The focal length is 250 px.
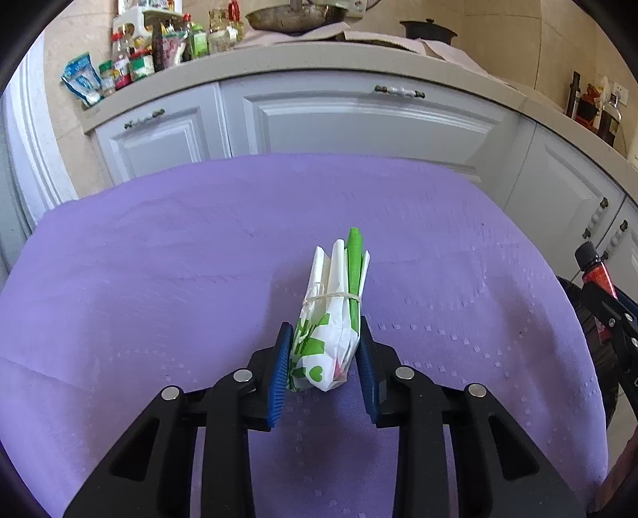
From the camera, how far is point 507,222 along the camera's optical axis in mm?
212

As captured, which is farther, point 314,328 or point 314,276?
point 314,276

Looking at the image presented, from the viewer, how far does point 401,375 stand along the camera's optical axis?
0.076 m

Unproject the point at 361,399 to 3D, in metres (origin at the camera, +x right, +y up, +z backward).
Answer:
(0.019, -0.065, -0.107)

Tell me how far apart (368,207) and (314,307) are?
13.0cm

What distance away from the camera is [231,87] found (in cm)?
38.9

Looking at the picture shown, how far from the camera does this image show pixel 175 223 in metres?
0.197

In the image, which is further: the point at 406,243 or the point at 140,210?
the point at 140,210

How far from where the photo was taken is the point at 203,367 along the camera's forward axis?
115 millimetres

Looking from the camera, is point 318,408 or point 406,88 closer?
point 318,408

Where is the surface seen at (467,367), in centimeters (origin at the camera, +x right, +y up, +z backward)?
(8.3, -5.7, -11.5)

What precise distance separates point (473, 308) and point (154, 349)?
0.207m

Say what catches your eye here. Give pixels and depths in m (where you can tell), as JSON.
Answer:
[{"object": "folded white-and-green paper packet", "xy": [334, 315], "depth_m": 0.102}, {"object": "red bottle", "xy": [595, 271]}, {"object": "table stand white cabinets", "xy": [359, 124], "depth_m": 0.488}, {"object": "purple cloth", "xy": [160, 279], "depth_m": 0.154}]

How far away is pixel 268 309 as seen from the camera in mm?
142

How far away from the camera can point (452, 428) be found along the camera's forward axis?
0.205 feet

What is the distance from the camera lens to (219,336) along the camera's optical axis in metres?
0.129

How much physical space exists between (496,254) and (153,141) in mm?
685

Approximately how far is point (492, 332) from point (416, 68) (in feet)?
1.772
